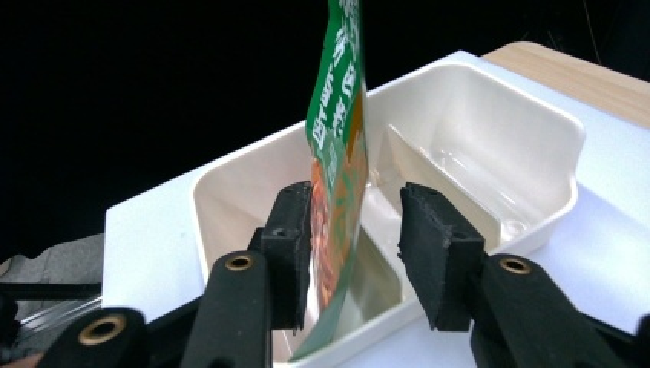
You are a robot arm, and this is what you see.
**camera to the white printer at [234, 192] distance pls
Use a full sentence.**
This image doesn't seem to have a white printer in it.

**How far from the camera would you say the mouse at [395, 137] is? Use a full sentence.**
I'd need a view that shows the mouse, and this one doesn't.

**The cream plastic bin at [491, 138] is how far from the surface at [399, 169]? Use a full sentence.**
Taking depth into account, the surface at [399, 169] and the cream plastic bin at [491, 138] are 7.8cm apart.

**What's the camera depth reading for the surface at [442, 164]? Use a full sentence.**
From where the picture was taken, the surface at [442, 164] is about 31.5cm away.

